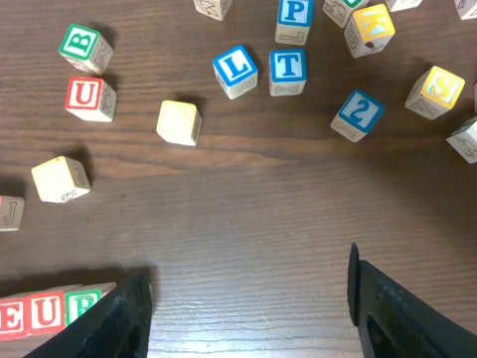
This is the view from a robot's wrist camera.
1. State whether the yellow-faced cube at pixel (62, 182) appears left or right of the gripper.
Left
2. Shift needed to aim at the blue-faced cube at pixel (234, 66), excluding any forward motion in cm?
Left: 1.0 centimetres; up: 4.3 centimetres
